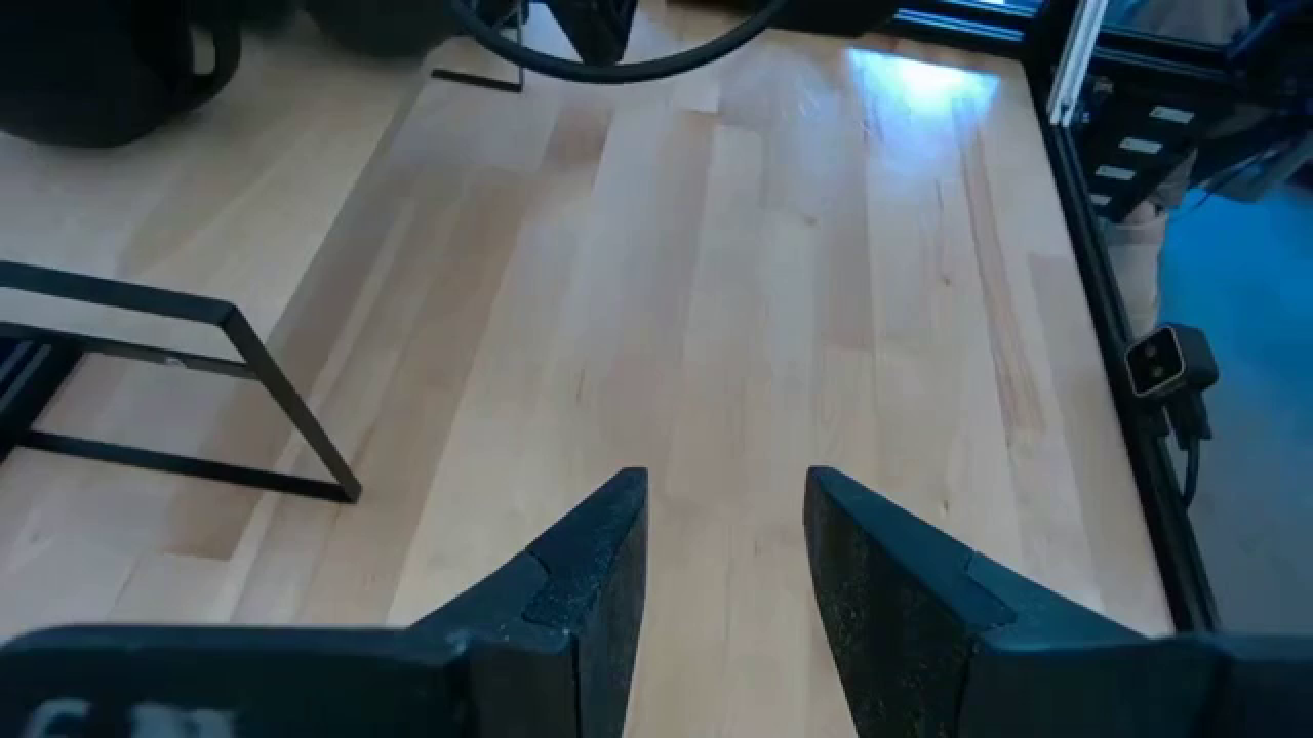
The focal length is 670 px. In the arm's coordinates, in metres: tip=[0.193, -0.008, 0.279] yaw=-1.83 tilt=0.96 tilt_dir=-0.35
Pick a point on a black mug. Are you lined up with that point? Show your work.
Black mug: pixel (97, 54)
Spot straight below the gripper: (611, 723)
Gap right in the image ≈ -0.239 m
Gap up in the image ≈ 0.220 m
Image right, in the arm's axes = (cos(yaw), sin(yaw)) = (cos(-1.83), sin(-1.83)) = (-0.256, -0.967)
Image up, in the arm's axes = (-sin(yaw), cos(yaw)) = (0.967, -0.256)
Move = gap right × image right + gap up × image up = -0.239 × (-0.256, -0.967) + 0.220 × (0.967, -0.256) = (0.274, 0.175) m
Goal = tip + move = (0.193, -0.008) + (0.274, 0.175) = (0.467, 0.167) m
Length of the move = √(0.274² + 0.175²) = 0.325 m
Lined up (within 0.02 m)? 0.325 ≥ 0.02, so no
